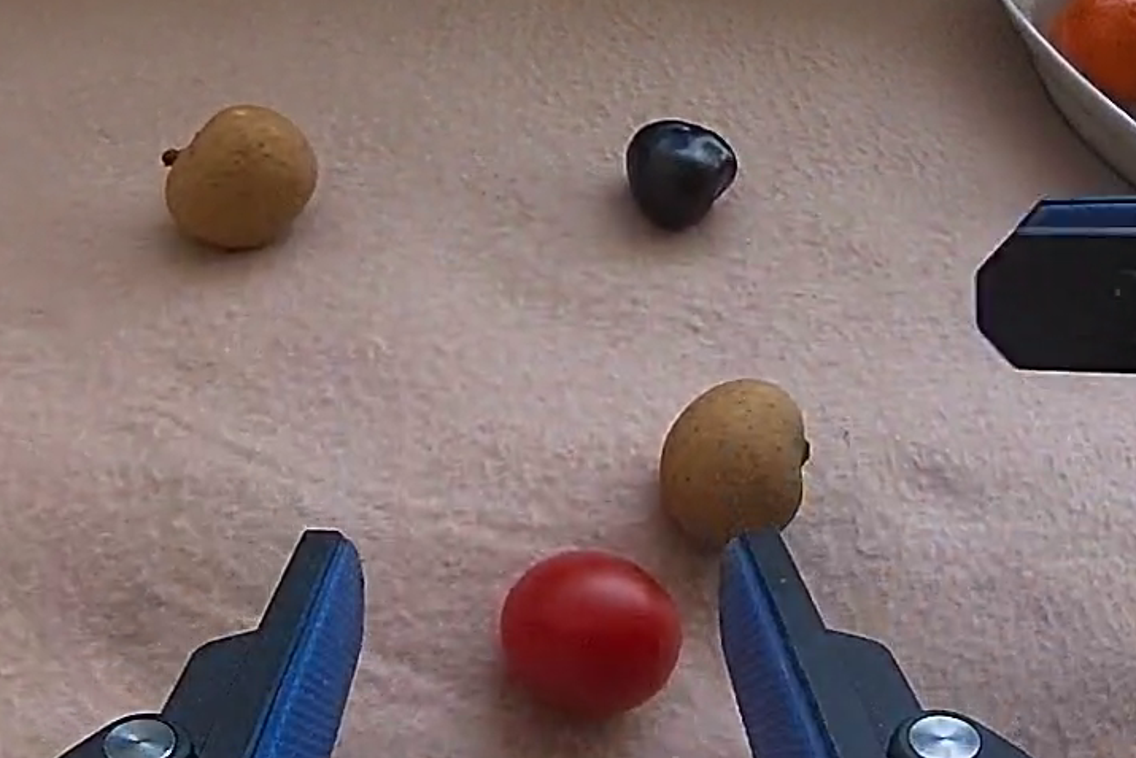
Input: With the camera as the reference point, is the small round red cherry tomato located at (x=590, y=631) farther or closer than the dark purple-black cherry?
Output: closer
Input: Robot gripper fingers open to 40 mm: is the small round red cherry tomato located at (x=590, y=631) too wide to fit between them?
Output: no
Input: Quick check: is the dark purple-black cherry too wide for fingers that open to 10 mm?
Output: yes
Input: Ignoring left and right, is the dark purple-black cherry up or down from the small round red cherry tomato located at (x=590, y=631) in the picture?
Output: up
